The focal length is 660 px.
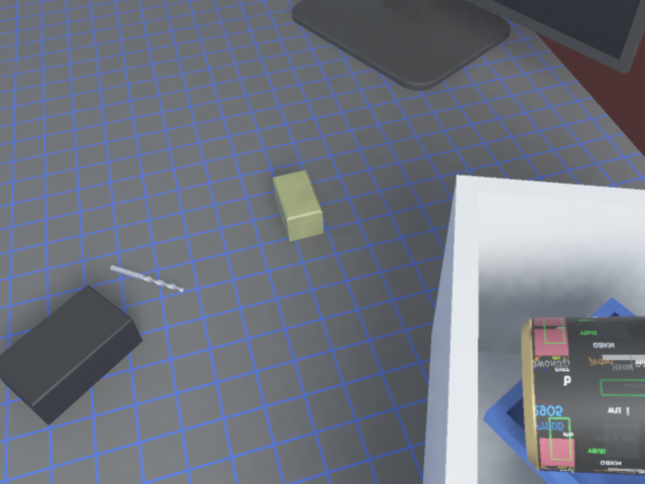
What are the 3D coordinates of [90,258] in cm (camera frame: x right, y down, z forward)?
(-19.7, 1.4, 56.8)

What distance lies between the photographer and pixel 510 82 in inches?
27.56

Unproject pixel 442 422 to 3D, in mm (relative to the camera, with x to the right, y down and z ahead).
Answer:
(56, 85, 307)

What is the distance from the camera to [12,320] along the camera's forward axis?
0.531 meters

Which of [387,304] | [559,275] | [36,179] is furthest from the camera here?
[36,179]

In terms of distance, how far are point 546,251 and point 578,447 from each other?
0.447ft

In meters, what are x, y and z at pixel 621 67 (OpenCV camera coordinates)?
(0.267, -0.156, 0.582)

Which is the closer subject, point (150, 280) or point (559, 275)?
point (559, 275)

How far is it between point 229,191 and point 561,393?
0.393 metres

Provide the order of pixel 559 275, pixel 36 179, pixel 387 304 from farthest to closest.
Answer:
pixel 36 179, pixel 387 304, pixel 559 275

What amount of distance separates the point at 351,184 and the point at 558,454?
0.360 metres

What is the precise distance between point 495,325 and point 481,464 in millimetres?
94

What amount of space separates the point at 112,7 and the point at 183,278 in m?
0.446

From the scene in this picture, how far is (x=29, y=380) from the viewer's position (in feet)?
1.505

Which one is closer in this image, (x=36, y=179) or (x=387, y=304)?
(x=387, y=304)

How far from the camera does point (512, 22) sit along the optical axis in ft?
2.532

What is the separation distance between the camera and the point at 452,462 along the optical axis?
0.883 ft

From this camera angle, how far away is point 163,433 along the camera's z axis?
1.522 ft

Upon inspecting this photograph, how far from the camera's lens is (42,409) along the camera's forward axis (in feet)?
1.500

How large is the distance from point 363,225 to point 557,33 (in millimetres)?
261

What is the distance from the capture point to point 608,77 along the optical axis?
0.965m

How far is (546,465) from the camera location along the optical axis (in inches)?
11.95
